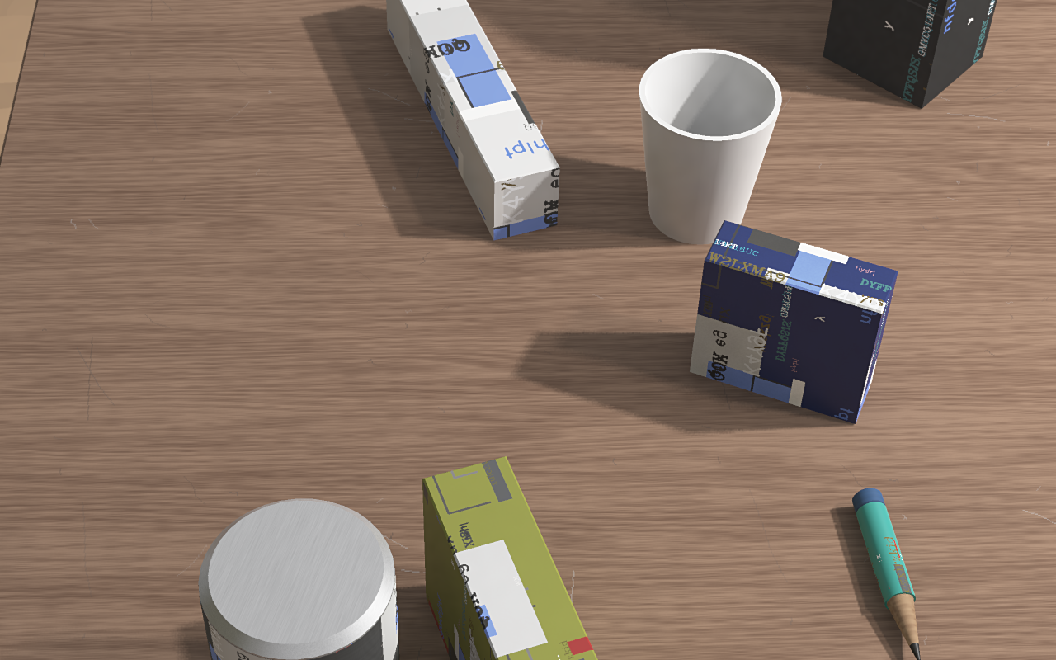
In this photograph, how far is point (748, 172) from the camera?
3.072 feet

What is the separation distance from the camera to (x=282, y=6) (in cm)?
110.4

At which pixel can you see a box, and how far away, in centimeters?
(478, 114), 97.5 centimeters

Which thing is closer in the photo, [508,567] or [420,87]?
[508,567]

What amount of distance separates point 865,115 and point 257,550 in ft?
1.650

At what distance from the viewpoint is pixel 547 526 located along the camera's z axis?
84.4 cm

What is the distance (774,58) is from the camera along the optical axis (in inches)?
42.55

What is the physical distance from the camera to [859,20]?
104.7cm

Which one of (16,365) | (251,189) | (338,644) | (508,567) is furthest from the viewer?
(251,189)

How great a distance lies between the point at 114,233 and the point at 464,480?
311 millimetres

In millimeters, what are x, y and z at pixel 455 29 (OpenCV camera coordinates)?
(-40, -168, 1024)

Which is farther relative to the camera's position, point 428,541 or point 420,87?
point 420,87

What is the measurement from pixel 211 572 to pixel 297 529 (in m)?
0.037

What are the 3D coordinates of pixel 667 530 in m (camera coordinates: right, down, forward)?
(0.064, 0.093, 0.844)

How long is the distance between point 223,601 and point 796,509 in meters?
0.295

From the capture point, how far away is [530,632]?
70.2 centimetres

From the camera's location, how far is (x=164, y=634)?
2.625 ft

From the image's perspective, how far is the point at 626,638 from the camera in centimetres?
80.4
